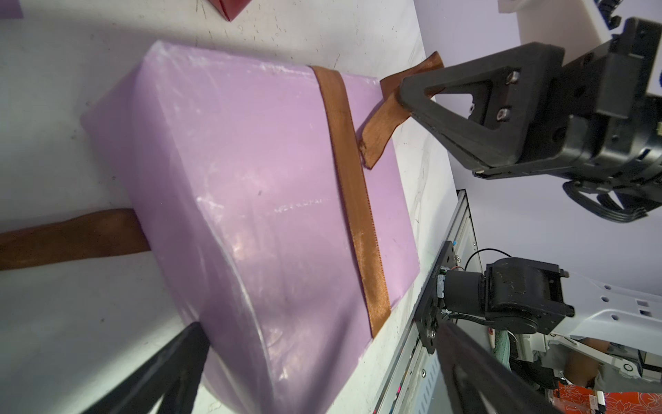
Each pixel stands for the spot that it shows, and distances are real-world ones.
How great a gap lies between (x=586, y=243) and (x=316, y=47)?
68.9cm

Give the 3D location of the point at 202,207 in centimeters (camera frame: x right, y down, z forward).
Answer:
(-3.6, 0.1, 6.8)

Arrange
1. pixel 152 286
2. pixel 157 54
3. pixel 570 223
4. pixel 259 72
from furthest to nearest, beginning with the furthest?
pixel 570 223
pixel 152 286
pixel 259 72
pixel 157 54

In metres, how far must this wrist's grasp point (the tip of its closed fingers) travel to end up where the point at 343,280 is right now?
0.022

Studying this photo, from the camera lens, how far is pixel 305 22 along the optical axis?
8.69 inches

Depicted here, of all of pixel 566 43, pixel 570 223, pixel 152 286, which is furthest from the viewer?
pixel 570 223

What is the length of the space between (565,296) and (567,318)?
0.026m

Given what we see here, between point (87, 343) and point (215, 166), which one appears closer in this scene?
point (215, 166)

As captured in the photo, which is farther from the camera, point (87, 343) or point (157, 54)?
point (87, 343)

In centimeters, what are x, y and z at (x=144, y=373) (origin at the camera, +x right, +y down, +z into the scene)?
(-4.9, 4.3, 6.2)

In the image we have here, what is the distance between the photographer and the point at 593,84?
0.119m

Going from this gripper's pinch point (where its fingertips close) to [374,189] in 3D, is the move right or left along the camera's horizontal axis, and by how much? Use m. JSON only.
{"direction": "right", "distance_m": 0.030}

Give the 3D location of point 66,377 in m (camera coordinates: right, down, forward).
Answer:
(-0.106, 0.066, 0.094)

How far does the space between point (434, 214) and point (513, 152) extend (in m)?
0.313

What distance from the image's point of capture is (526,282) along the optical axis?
297 mm

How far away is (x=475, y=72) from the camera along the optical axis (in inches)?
5.69

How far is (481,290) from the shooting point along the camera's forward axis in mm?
333

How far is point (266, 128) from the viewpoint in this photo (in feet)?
0.282

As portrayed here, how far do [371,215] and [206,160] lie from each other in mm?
88

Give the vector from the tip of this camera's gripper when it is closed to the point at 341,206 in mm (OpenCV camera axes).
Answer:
(8, -49, 16)

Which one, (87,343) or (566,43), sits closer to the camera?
(87,343)

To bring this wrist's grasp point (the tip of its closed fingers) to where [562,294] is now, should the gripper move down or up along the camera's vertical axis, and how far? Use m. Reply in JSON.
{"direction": "down", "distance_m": 0.053}

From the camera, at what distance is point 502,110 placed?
14.2 centimetres

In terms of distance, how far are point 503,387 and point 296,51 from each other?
23.8 centimetres

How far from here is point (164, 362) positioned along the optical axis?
69mm

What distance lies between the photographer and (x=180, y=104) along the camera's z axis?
2.67 inches

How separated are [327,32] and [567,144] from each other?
22.6 cm
